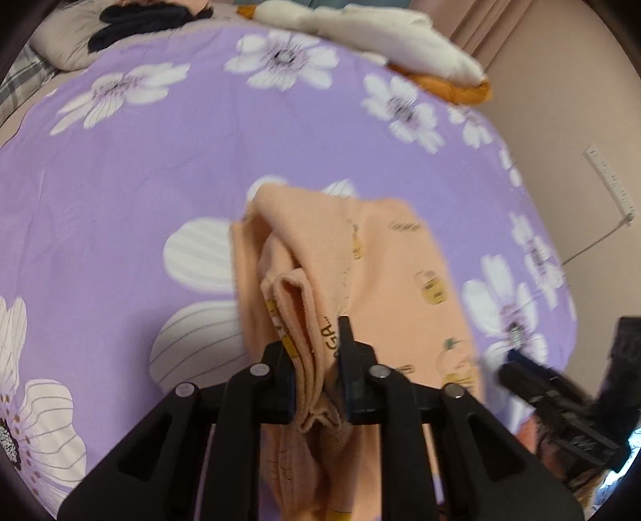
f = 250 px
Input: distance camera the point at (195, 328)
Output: ~13.4 centimeters
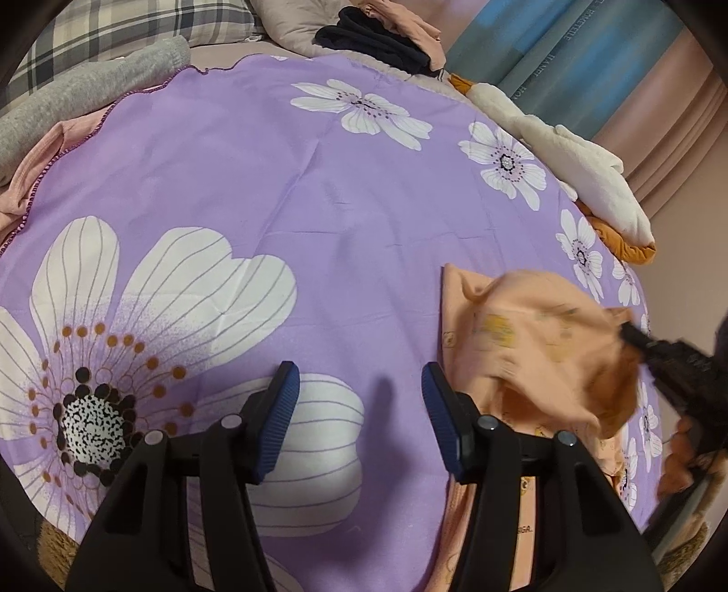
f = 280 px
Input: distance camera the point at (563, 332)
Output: ~17.8 centimeters
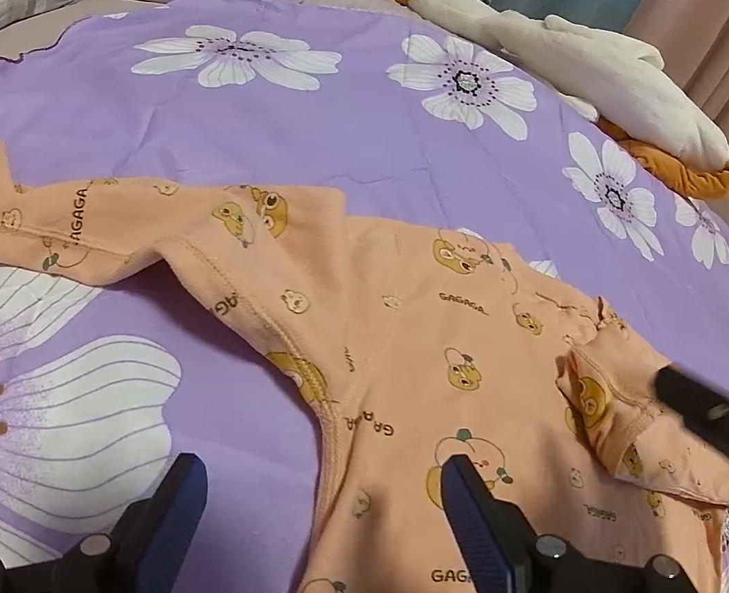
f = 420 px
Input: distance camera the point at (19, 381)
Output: ~12.7 centimeters
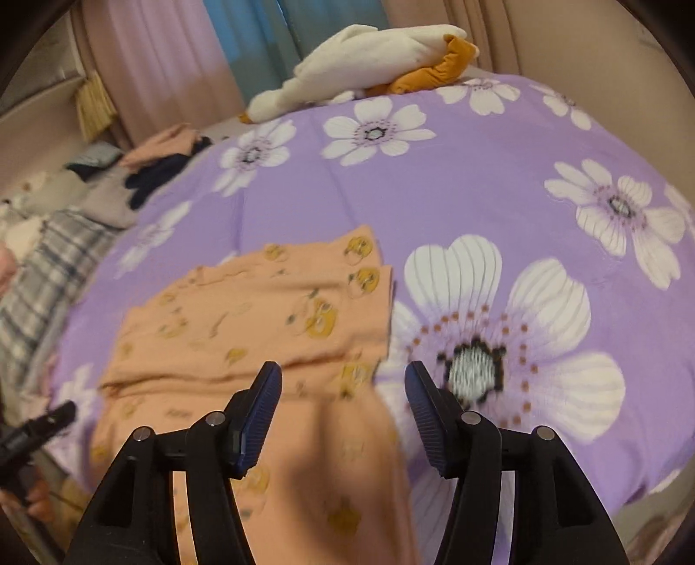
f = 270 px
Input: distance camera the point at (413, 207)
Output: ~28.6 centimeters
